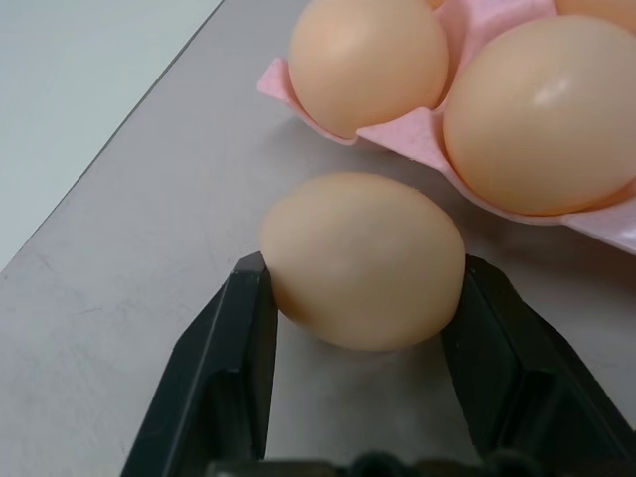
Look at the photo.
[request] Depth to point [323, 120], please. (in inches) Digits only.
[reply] 3.5
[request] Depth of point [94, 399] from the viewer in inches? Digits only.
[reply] 4.2
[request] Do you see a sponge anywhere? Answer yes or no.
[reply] No
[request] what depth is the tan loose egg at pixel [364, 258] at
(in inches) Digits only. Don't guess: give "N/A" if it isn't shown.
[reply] 2.9
